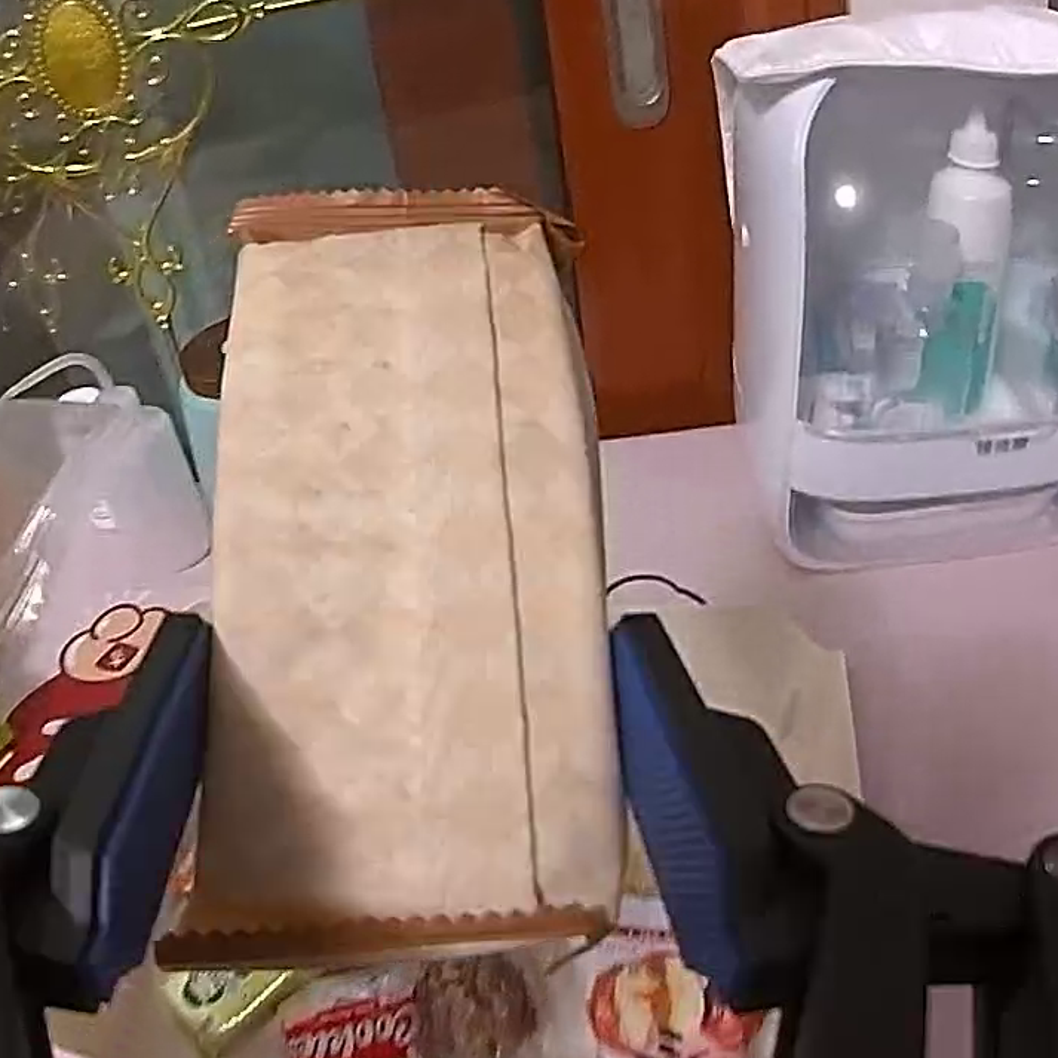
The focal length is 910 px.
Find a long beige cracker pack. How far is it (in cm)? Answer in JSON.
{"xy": [410, 776], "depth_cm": 10.3}
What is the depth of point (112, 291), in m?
0.653
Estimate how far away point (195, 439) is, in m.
0.573
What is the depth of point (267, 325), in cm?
14.3
